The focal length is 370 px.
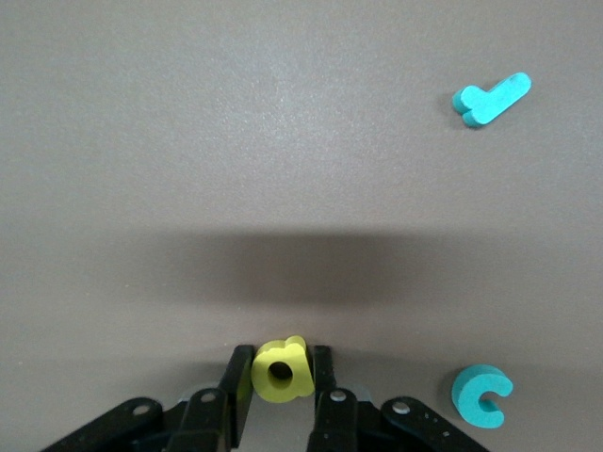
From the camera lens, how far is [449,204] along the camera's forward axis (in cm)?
14.9

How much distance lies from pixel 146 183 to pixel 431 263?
12.2 centimetres

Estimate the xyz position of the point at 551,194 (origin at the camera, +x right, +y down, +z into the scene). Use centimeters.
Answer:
(10.1, -1.5, 14.9)

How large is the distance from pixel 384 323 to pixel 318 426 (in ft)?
0.22

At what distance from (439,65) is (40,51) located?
156mm

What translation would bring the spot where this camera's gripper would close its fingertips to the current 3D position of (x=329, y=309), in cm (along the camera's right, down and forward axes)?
(2.1, -2.9, -1.0)

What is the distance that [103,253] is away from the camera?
151mm

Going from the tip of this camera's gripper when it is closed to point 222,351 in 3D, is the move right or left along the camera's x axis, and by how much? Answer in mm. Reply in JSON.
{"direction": "left", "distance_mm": 25}

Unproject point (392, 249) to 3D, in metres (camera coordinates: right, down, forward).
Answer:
(0.036, 0.008, 0.151)

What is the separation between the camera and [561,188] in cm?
14.8

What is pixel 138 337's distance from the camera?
0.508 feet

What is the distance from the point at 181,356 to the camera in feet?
0.51

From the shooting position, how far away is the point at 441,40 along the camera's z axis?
0.464ft

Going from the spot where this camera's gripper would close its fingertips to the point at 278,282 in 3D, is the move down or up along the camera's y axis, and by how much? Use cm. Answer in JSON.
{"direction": "up", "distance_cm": 4.0}

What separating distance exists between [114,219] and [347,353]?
0.369ft

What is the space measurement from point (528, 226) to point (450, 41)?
0.265ft

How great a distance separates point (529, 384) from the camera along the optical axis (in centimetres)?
15.8

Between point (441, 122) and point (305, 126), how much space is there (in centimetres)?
5.4

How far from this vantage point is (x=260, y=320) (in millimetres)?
155

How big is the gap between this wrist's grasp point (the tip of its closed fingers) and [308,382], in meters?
0.02

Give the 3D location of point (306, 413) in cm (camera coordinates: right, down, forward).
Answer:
(0.1, 8.1, 15.9)

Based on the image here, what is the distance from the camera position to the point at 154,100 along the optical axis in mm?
144
